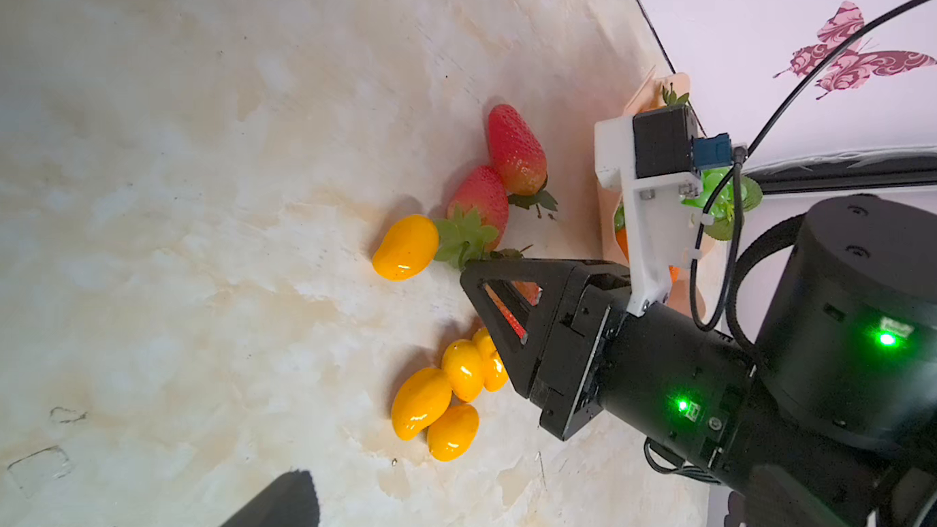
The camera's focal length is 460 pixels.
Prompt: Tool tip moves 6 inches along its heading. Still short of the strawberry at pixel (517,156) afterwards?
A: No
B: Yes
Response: B

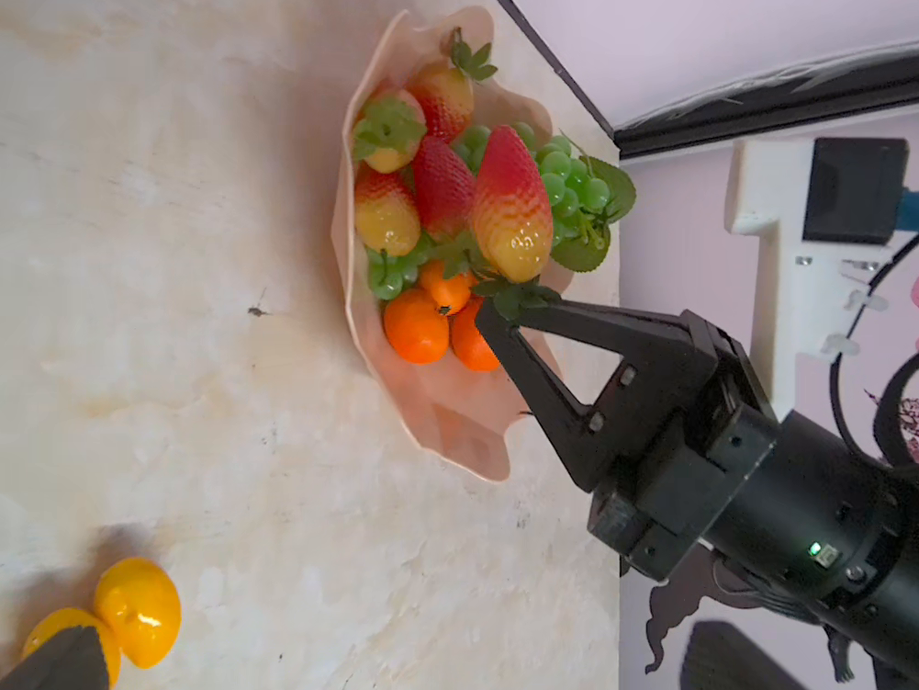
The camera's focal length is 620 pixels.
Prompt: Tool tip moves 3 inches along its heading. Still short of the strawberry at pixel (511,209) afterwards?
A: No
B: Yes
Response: B

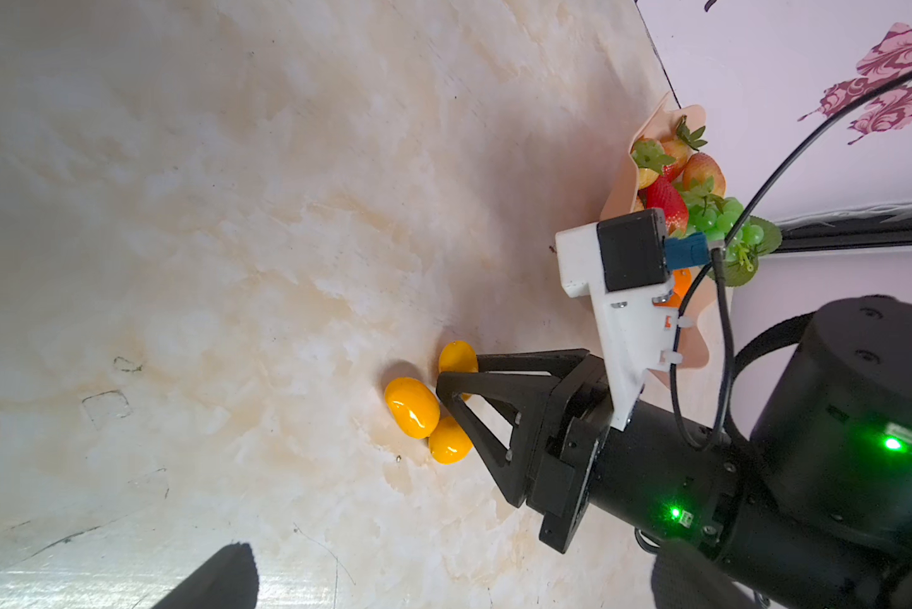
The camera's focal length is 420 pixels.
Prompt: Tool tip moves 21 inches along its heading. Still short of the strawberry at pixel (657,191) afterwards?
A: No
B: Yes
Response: A

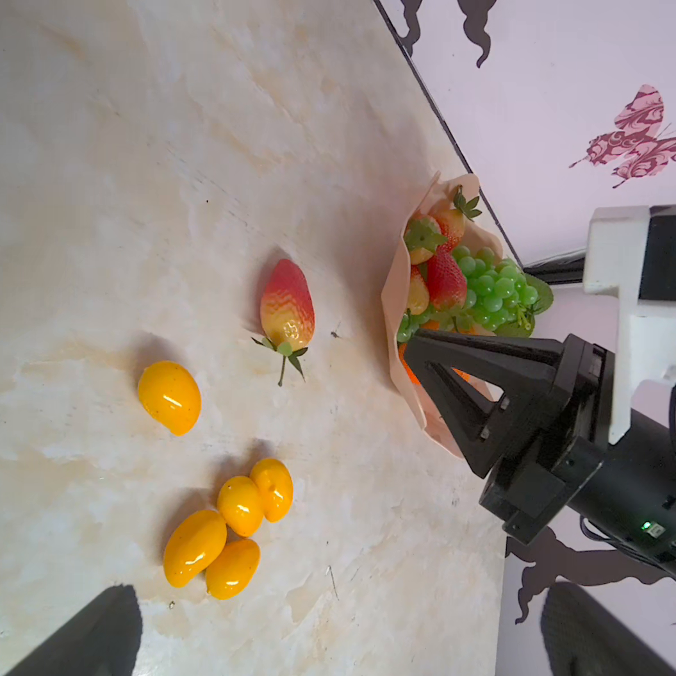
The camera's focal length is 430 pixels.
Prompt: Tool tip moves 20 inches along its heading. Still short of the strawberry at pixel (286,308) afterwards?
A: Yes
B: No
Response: B

